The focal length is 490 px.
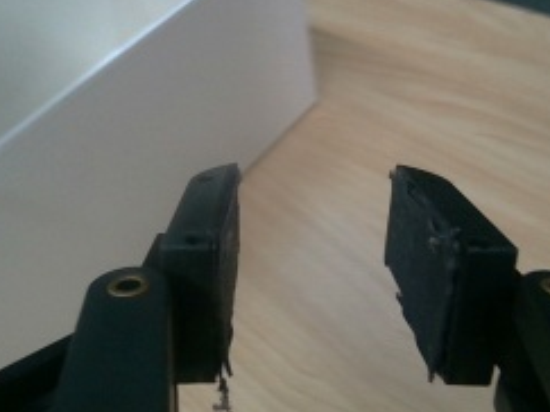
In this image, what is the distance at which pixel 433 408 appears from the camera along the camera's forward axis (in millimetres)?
253

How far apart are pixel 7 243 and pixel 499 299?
227 mm

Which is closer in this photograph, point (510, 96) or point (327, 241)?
point (327, 241)

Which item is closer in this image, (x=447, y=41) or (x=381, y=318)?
(x=381, y=318)

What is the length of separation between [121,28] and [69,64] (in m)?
0.061

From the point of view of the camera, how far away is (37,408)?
0.209 ft

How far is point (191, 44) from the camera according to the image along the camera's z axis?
25.8cm

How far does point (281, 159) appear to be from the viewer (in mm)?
361

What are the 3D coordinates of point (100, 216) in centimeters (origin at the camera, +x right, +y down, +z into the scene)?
(-9.6, 0.6, 27.0)

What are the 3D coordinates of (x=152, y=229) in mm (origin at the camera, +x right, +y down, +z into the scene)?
(-77, 15, 310)

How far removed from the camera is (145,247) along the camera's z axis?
31.3cm

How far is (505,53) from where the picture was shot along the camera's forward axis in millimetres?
386

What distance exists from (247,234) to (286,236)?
2.6 centimetres

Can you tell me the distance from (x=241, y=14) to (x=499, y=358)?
0.244 metres

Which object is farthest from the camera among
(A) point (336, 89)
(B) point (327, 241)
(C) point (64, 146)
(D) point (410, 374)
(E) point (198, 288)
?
(A) point (336, 89)

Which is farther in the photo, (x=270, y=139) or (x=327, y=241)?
(x=270, y=139)

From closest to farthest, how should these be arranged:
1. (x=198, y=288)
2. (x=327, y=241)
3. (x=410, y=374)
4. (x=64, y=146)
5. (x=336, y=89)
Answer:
(x=198, y=288)
(x=64, y=146)
(x=410, y=374)
(x=327, y=241)
(x=336, y=89)

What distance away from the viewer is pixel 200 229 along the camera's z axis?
0.257 ft

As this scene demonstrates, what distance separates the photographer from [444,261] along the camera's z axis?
7.5 cm

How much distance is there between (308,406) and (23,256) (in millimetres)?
165

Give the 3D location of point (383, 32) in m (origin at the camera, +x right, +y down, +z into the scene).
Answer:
(0.095, -0.151, 0.424)

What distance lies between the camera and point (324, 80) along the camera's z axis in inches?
15.81

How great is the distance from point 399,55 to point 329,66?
0.058 m
